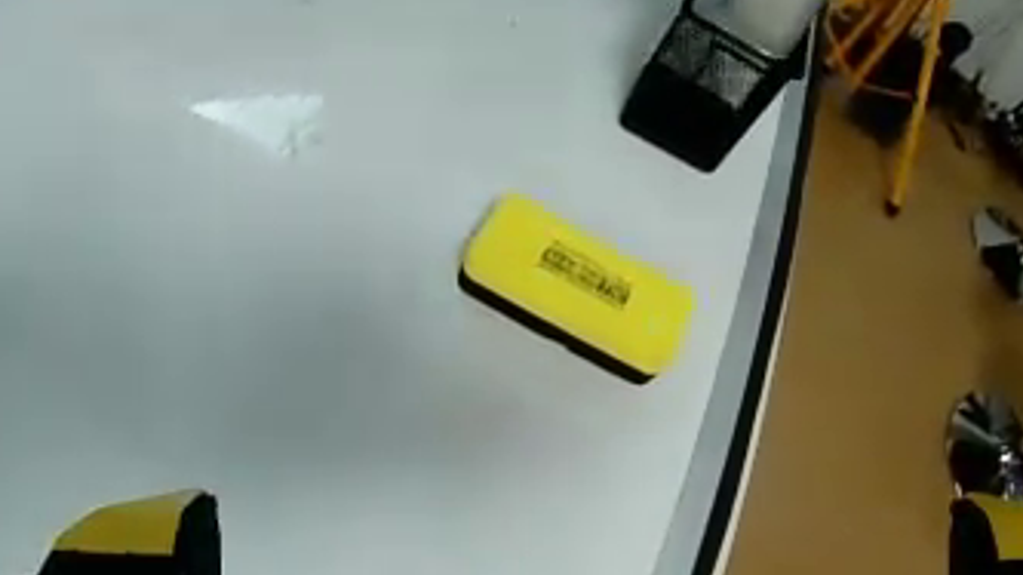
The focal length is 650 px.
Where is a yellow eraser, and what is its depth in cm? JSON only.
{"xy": [551, 275], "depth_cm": 30.8}
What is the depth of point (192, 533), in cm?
8.1
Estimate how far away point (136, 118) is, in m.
0.302
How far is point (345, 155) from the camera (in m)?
0.335
